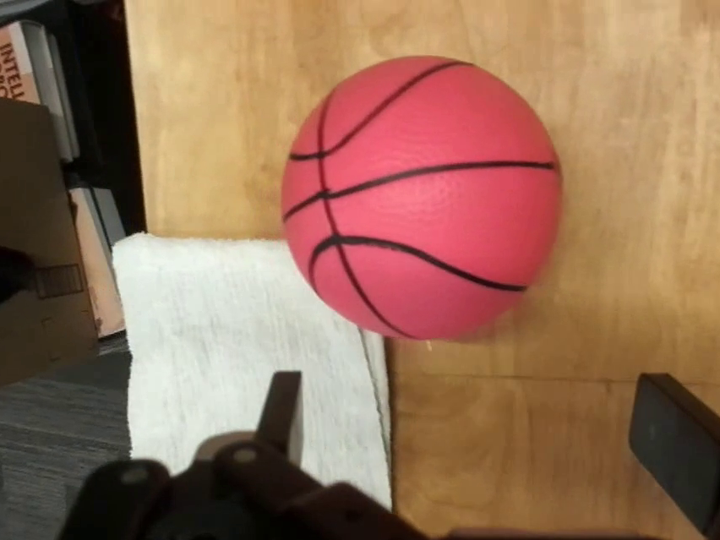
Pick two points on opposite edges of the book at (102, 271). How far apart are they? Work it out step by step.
Real size ≈ 19.5 cm
Endpoints: (86, 187), (114, 333)
Size in the image = √((114 − 86)² + (333 − 187)²) = 149 px
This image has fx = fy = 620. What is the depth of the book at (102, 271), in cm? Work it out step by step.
Distance = focal length × real size / size in the image = 620 × 19.5 / 149 = 81.1 cm
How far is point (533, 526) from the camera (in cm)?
33.5
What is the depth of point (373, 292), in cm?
23.3
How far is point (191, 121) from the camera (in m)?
0.367
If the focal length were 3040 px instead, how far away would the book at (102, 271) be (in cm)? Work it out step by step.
Distance = focal length × real size / size in the image = 3040 × 19.5 / 149 = 397.9 cm
